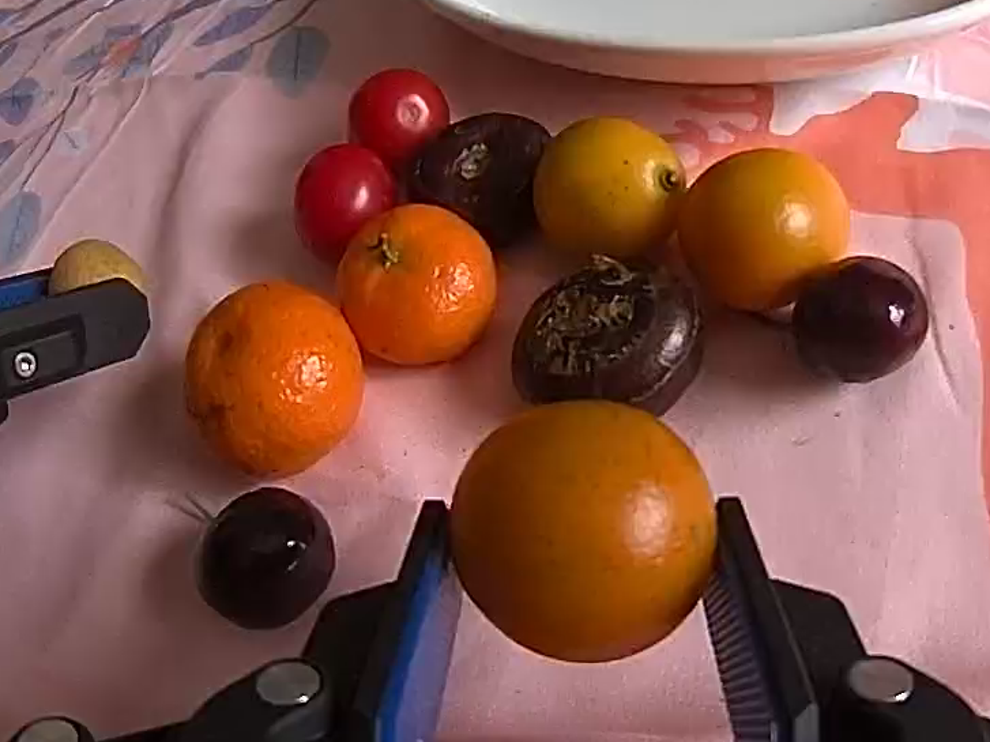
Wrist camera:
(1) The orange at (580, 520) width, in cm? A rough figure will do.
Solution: ~3 cm
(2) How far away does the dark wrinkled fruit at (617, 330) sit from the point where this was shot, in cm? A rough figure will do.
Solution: ~17 cm
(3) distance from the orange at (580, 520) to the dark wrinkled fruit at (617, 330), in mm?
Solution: ~72 mm
